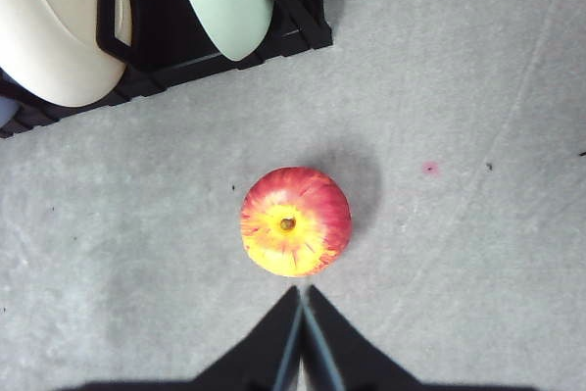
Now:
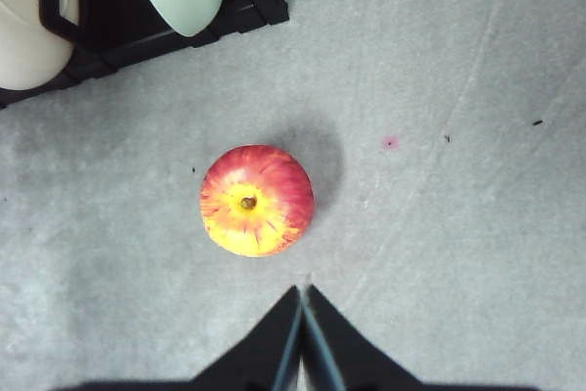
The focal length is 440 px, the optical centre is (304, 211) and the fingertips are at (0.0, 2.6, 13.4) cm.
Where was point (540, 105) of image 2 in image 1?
out of view
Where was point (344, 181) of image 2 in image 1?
[382, 205]
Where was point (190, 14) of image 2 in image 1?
[238, 38]
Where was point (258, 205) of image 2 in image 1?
[297, 227]
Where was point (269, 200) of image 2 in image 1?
[308, 222]
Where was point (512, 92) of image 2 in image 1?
[557, 122]
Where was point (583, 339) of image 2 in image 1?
out of view
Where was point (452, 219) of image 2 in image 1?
[492, 249]
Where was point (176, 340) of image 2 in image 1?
[209, 354]
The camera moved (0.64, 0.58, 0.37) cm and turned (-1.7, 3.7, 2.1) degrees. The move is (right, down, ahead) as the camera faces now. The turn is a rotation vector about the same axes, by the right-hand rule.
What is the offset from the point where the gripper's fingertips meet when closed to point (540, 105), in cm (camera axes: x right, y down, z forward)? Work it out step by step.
Match in image 1: out of view, so can't triangulate
Depth by eye ≈ 27.4 cm
Right of the camera ≈ 14.5 cm
Down from the camera ≈ -6.5 cm
From the fingertips = (right, down, depth) - fingertips = (14.5, -6.5, 27.4) - (0.0, 2.6, 13.4) = (14.5, -9.1, 14.0) cm
Between the fingers? no
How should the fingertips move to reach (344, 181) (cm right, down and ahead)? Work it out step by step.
Match in image 1: (382, 205)
Lens distortion: small
With the camera's turn undone = (382, 205) rotated by (1.7, -3.7, -2.1) degrees = (353, 190)
Disparity in x = 353 - 344 = 9 px, too small to triangulate
Depth by eye ≈ 31.5 cm
Right of the camera = (x - centre x) · depth / focal length = (344 - 304) · 31.5 / 440 = 2.9 cm
Down from the camera = (y - centre y) · depth / focal length = (181 - 211) · 31.5 / 440 = -2.1 cm
From the fingertips = (right, down, depth) - fingertips = (2.9, -2.1, 31.5) - (0.0, 2.6, 13.4) = (2.9, -4.7, 18.1) cm
Between the fingers? no
